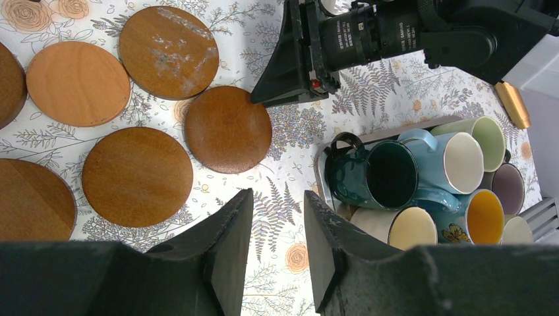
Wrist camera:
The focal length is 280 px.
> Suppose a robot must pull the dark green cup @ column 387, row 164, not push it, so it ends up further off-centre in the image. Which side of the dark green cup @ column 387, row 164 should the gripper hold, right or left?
right
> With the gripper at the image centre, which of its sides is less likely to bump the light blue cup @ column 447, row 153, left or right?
left
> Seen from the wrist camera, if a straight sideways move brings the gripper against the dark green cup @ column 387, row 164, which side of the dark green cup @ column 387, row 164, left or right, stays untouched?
right
